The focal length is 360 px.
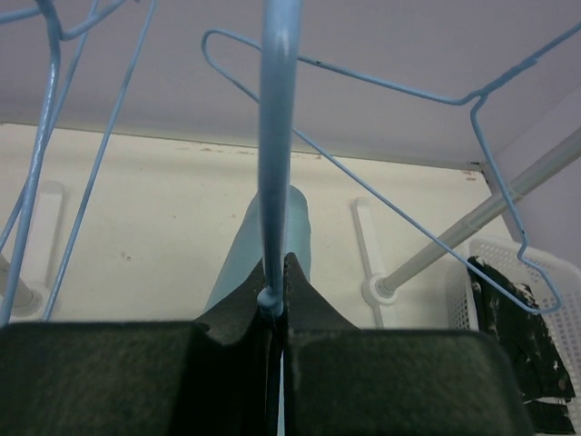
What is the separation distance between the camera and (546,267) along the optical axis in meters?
0.654

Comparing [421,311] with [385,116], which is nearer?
[421,311]

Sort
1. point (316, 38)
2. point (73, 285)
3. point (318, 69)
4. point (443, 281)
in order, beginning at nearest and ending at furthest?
point (73, 285) → point (316, 38) → point (318, 69) → point (443, 281)

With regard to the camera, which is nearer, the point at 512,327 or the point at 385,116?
the point at 512,327

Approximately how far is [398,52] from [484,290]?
1.360 ft

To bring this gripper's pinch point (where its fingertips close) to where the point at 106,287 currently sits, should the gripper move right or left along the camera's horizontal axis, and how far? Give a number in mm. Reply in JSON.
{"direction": "left", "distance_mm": 261}

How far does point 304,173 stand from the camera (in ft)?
2.334

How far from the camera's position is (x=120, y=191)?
577 millimetres

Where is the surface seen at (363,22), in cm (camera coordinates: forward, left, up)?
(54.6, -10.4, 30.9)

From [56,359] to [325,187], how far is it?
0.689 m

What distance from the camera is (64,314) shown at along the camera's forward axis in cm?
46.6

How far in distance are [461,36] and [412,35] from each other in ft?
0.292

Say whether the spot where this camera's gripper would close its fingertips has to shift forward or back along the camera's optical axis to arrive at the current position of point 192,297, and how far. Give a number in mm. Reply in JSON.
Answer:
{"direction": "forward", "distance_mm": 378}

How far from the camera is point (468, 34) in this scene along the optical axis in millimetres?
589

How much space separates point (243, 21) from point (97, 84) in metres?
0.268

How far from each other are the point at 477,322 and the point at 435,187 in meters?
0.369

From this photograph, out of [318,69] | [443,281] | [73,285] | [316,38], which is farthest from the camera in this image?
[443,281]

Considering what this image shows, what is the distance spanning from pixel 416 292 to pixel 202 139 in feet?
1.623

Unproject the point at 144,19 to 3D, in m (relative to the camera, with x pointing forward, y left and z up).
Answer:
(0.504, 0.218, 0.290)

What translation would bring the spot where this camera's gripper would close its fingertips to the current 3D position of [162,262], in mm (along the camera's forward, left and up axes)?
(391, 196, -38)

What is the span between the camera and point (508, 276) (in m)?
0.673

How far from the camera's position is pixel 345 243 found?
655mm

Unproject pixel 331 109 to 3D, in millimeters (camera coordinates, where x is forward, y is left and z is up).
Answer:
(693, -69, 218)

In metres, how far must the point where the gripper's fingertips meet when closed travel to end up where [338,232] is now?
0.523

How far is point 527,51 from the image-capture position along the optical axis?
0.632m

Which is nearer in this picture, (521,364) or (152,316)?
(152,316)

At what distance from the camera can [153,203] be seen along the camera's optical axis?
58.4cm
